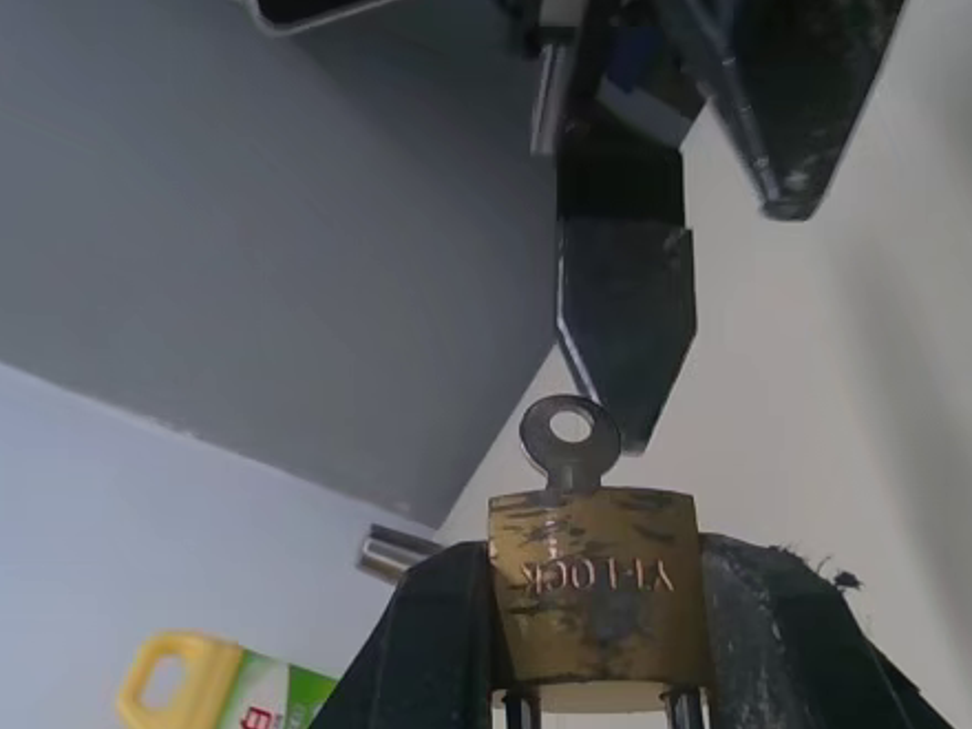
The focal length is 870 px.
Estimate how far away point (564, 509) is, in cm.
10.0
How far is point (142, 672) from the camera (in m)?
0.641
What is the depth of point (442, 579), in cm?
8.8
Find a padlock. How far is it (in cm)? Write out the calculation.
Location: (597, 564)
Endpoints: (507, 644), (705, 635)
Size in pixels = √((705 − 507)² + (644 − 635)²) = 198 px
True size ≈ 2.2 cm
Distance from the camera = focal length × true size / size in pixels = 870 × 2.2 / 198 = 9.7 cm
